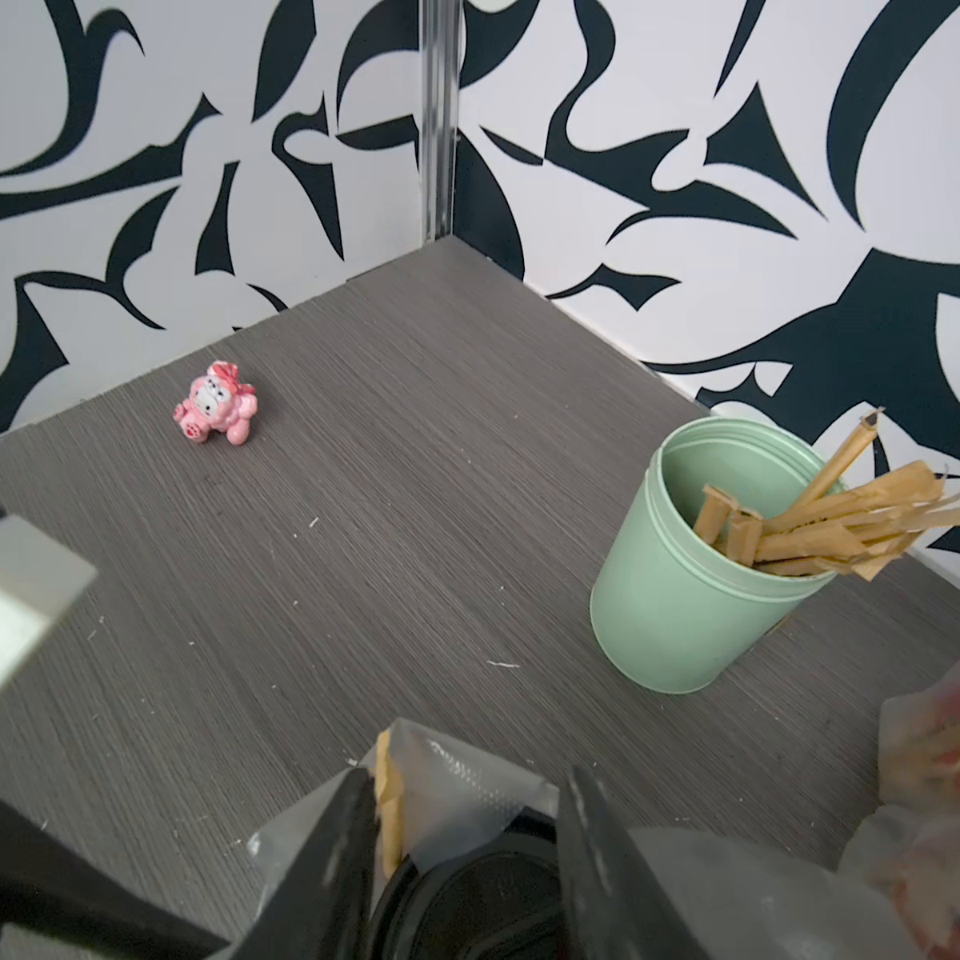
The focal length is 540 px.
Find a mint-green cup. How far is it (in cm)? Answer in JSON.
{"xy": [684, 608], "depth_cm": 30.0}
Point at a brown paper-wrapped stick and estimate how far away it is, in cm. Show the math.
Location: (822, 538)
Edge pixels: (758, 543), (857, 537)
Size in the image = sqrt((857 - 758)^2 + (543 - 537)^2) = 99 px
Actual size ≈ 4.2 cm
Depth = focal length * actual size / size in the image = 540 * 4.2 / 99 = 22.9 cm
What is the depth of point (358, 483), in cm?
46.2
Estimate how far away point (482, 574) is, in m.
0.42
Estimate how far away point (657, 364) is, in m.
0.60
